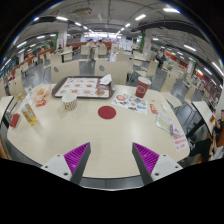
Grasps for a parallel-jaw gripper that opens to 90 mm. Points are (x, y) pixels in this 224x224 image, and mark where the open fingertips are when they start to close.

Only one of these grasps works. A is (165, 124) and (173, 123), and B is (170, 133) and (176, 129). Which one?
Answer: B

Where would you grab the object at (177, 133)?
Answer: [[169, 127], [179, 136]]

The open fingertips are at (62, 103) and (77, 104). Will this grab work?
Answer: Yes

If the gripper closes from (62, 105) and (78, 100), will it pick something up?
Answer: Yes

